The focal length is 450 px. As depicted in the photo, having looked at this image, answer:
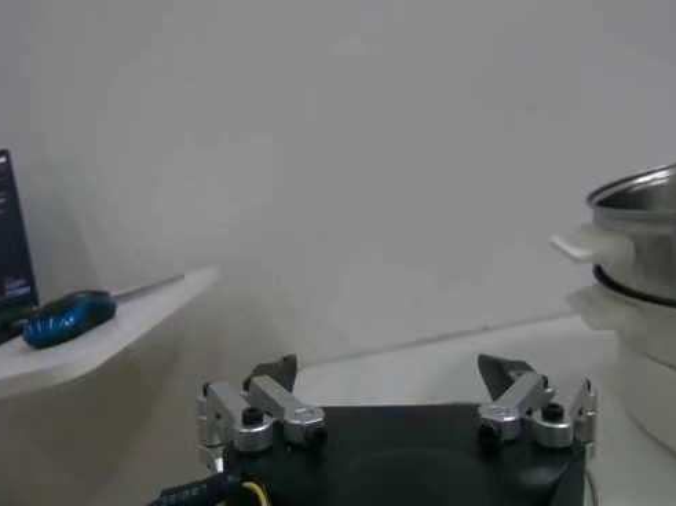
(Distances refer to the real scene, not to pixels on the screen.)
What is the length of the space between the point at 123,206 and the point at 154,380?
0.31 metres

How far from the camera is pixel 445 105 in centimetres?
66.2

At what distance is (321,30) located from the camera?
0.67m

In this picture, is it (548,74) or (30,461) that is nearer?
(548,74)

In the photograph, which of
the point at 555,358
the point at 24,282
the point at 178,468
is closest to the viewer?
the point at 555,358

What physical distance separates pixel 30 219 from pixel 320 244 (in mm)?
504

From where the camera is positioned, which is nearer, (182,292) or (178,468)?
(182,292)

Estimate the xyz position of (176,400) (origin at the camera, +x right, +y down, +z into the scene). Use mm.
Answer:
(-289, 267, 829)

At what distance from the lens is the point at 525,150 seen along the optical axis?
65.6cm

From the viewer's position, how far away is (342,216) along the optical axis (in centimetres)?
71.7

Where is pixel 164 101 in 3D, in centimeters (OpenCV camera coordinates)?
(-27.2, -23.9, 72.9)

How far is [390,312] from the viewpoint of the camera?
734 millimetres

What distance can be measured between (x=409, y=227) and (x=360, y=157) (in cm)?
13.3

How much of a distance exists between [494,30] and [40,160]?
2.468 ft

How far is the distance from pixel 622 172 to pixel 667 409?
41.1 centimetres

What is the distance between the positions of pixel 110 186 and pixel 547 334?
729 mm

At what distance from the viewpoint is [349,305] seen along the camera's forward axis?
743mm

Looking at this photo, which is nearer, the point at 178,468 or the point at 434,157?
the point at 434,157

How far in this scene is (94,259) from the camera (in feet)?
2.62

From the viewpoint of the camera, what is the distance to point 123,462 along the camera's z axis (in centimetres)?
87.4

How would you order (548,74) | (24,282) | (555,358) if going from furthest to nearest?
1. (24,282)
2. (548,74)
3. (555,358)

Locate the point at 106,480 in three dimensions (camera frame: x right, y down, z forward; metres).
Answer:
(-0.445, 0.439, 0.888)

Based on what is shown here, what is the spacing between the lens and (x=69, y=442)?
88.3 centimetres
